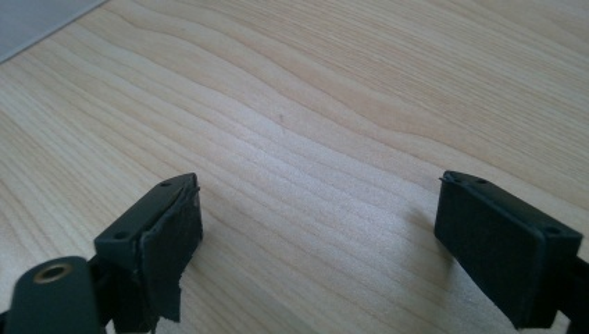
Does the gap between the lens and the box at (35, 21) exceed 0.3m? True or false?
False

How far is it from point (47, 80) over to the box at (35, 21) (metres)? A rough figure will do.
Roughly 0.05m in a straight line.

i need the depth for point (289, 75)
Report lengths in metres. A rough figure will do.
The depth is 0.14m.

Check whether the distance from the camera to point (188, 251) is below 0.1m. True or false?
True

